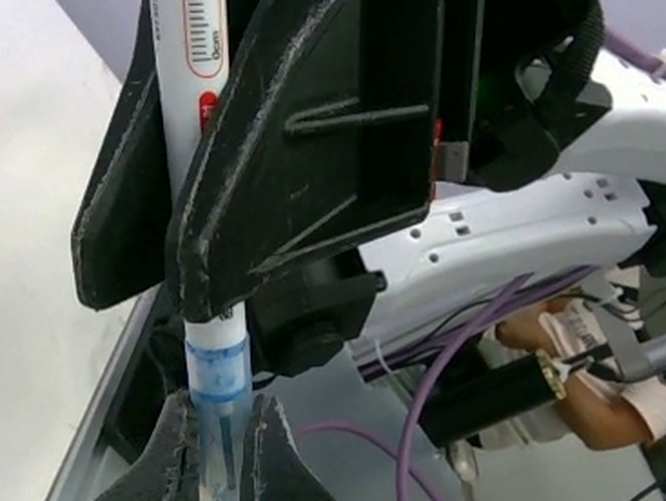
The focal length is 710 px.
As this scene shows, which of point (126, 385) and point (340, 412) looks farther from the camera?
point (340, 412)

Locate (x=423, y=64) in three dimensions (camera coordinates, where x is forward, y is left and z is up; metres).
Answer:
(0.153, -0.019, 0.039)

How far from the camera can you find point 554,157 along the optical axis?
28.7 centimetres

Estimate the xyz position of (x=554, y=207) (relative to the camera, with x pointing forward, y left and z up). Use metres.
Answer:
(0.453, -0.137, 0.026)

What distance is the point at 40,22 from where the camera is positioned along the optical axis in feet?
1.808

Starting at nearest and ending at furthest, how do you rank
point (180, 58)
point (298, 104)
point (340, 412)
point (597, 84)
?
point (180, 58) < point (298, 104) < point (597, 84) < point (340, 412)

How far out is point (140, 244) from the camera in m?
0.108

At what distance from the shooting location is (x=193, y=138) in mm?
105

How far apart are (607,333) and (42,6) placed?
661 mm

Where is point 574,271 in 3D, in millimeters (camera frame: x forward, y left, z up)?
(483, -160, -15)

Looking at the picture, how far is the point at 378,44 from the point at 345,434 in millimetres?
569

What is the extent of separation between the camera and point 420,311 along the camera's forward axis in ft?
1.447

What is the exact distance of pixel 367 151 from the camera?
156 millimetres

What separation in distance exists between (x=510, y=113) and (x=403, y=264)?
169 mm

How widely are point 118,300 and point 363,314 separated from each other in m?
0.310

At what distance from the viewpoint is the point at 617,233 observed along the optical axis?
1.480 feet

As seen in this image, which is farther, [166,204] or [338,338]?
[338,338]

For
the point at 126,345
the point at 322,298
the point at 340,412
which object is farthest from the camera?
the point at 340,412

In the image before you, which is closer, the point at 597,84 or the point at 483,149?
the point at 483,149

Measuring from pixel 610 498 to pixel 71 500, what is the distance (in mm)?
2057

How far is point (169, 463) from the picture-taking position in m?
0.103

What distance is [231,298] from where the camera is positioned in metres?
0.107

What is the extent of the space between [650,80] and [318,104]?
0.927 feet
